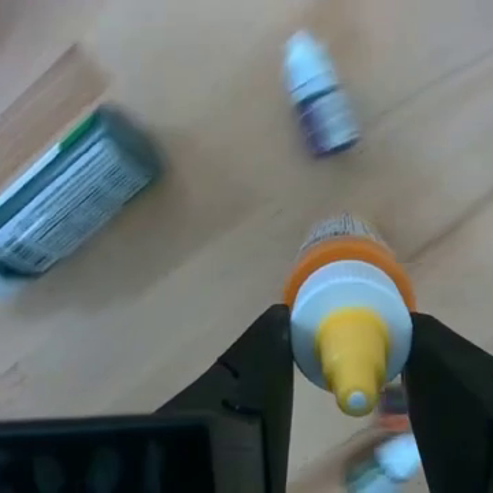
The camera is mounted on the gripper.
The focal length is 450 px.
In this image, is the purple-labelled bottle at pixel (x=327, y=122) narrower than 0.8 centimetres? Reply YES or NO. NO
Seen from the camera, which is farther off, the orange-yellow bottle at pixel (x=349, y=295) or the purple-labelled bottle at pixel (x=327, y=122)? purple-labelled bottle
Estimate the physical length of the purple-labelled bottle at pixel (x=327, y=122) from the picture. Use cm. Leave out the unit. 4.9
